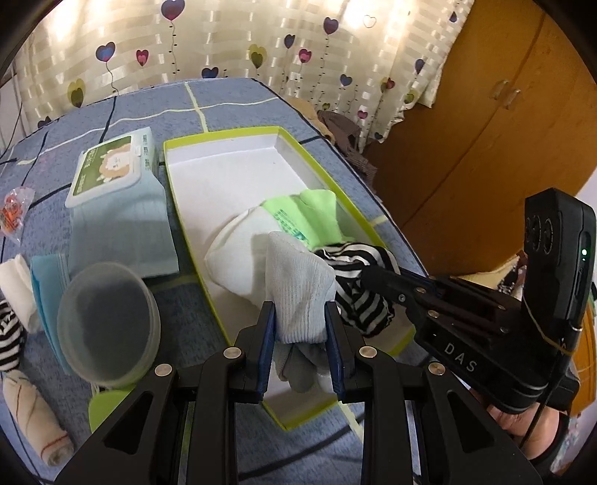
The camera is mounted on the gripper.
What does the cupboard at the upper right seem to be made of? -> The cupboard seems to be made of wood.
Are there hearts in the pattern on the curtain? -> Yes, there are.
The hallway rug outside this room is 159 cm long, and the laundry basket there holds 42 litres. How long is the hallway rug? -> The hallway rug is 159 cm long.
Under 7cm from the camera, the black-and-white striped sock near (358, 295)? -> no
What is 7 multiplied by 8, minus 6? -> It is 50.
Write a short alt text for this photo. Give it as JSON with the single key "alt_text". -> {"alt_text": "Black gripper holding a grey sock over a white tray with a green rim, on a blue-covered surface"}
